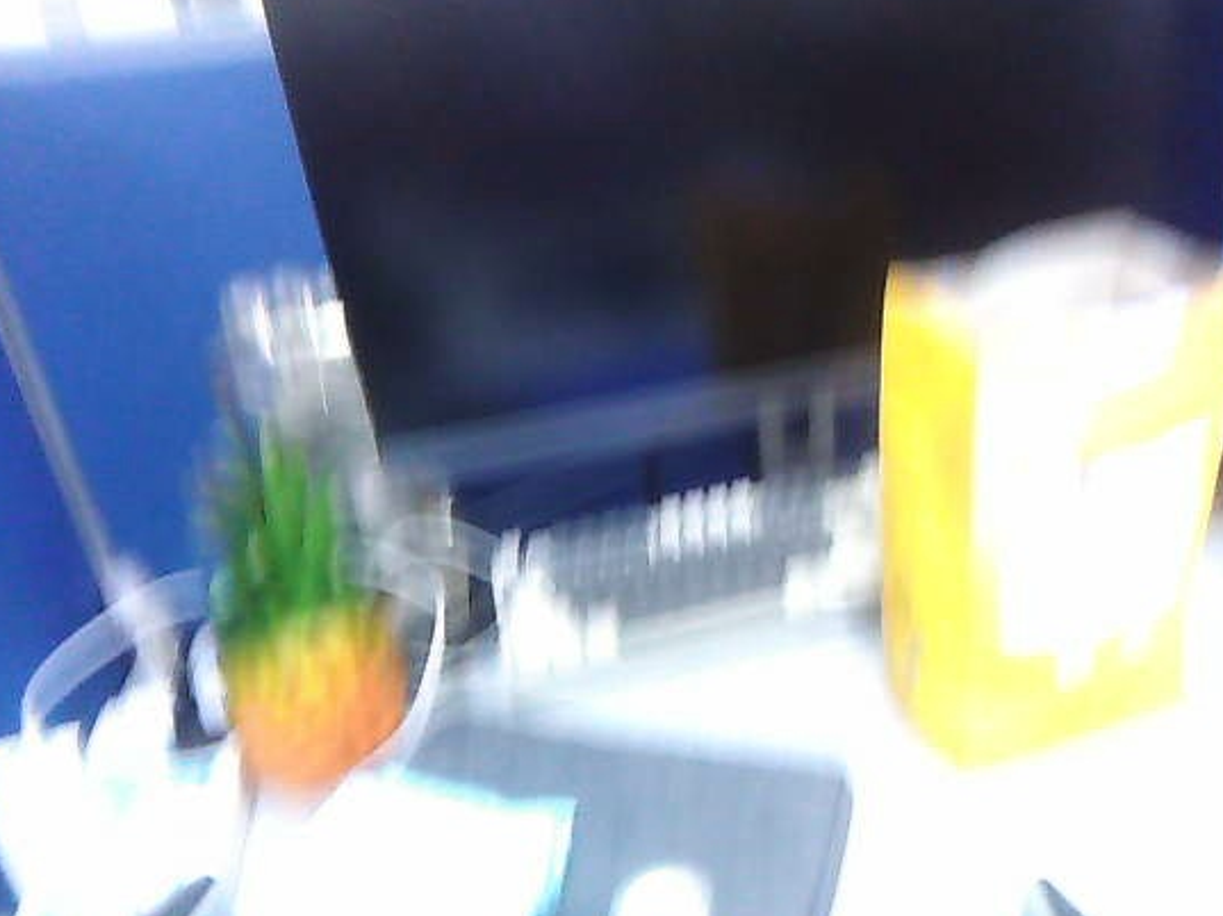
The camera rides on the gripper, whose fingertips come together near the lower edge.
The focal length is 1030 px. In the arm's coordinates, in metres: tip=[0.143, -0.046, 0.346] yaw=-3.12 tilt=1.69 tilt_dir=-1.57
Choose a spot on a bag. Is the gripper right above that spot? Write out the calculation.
Bag: pixel (1055, 497)
Going straight down, the gripper lands: below the picture
Gap right in the picture ~ 0.144 m
Gap up in the picture ~ 0.381 m
Picture right, in the arm's axes = (cos(yaw), sin(yaw)) = (cos(-3.12), sin(-3.12)) = (-1.000, -0.022)
Picture up, in the arm's axes = (-sin(yaw), cos(yaw)) = (0.022, -1.000)
Move = gap right * picture right + gap up * picture up = 0.144 * (-1.000, -0.022) + 0.381 * (0.022, -1.000) = (-0.136, -0.384) m
Target = tip + move = (0.143, -0.046) + (-0.136, -0.384) = (0.007, -0.430) m
Length of the move = sqrt((-0.136)**2 + (-0.384)**2) = 0.407 m
Lined up (within 0.02 m)? 0.407 >= 0.02, so no
